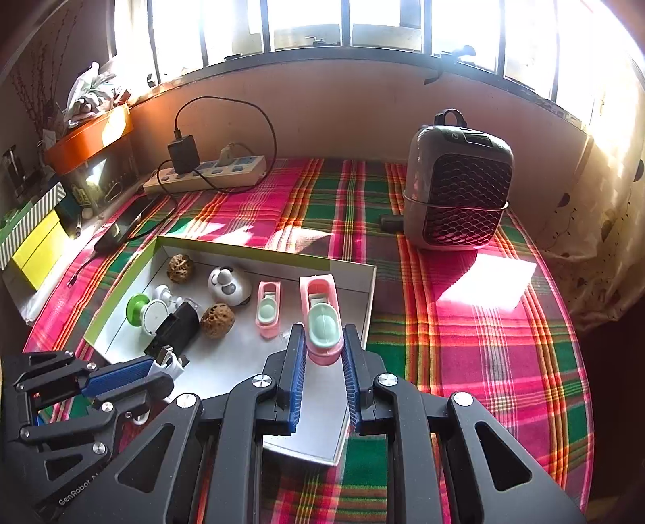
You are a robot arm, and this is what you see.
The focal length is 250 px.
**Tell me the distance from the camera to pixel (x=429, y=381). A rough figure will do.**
Pixel (x=429, y=381) sits 16 centimeters from the camera.

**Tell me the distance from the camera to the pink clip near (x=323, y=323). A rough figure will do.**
The pink clip near (x=323, y=323) sits 11 centimeters from the camera.

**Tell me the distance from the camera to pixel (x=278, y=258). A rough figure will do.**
Pixel (x=278, y=258) sits 21 centimeters from the camera.

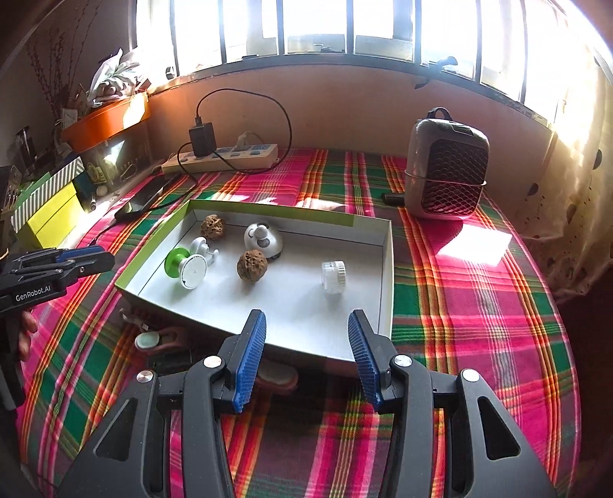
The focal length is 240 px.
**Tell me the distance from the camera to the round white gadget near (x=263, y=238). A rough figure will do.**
The round white gadget near (x=263, y=238) sits 23 centimeters from the camera.

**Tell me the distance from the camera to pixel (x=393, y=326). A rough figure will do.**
Pixel (x=393, y=326) sits 18 centimeters from the camera.

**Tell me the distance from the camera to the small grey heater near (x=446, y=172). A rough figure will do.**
The small grey heater near (x=446, y=172) sits 23 centimeters from the camera.

